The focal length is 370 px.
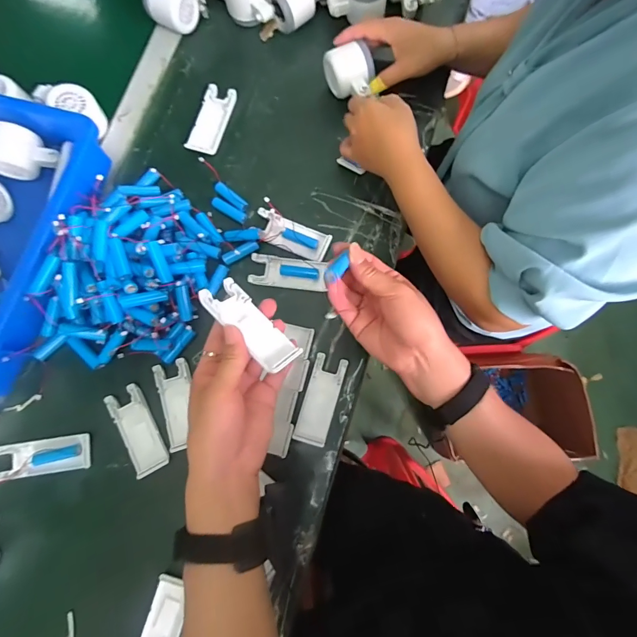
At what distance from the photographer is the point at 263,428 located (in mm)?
345

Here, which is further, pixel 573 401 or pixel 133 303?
pixel 573 401

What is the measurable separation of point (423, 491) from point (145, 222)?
605 mm

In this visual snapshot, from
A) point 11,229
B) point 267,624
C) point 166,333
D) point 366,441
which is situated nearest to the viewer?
point 267,624

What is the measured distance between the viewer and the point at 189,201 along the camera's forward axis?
504mm

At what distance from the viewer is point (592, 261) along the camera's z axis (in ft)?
0.984

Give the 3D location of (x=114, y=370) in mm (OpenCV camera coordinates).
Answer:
(-252, 64, 478)

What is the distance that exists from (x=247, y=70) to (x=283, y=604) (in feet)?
2.325

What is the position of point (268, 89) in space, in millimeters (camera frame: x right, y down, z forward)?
(-72, -338, 550)

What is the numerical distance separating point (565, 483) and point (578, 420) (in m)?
0.783

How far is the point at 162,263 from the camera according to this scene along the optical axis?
443 mm

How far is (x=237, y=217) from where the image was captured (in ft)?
1.658

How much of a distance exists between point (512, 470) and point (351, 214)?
0.359 m

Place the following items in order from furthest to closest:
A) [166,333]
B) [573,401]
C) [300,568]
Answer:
[573,401]
[166,333]
[300,568]

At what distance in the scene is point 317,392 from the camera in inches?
17.84

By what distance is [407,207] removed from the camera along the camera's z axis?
0.421 meters

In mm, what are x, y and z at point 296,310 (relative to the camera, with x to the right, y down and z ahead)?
(-28, -11, 495)

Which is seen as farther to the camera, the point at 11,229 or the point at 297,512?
the point at 11,229

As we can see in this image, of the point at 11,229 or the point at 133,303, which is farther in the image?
the point at 11,229

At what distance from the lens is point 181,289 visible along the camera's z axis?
45.6 cm

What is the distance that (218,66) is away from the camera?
56.3 cm

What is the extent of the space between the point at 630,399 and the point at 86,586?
4.918 ft

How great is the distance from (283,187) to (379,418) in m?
0.848
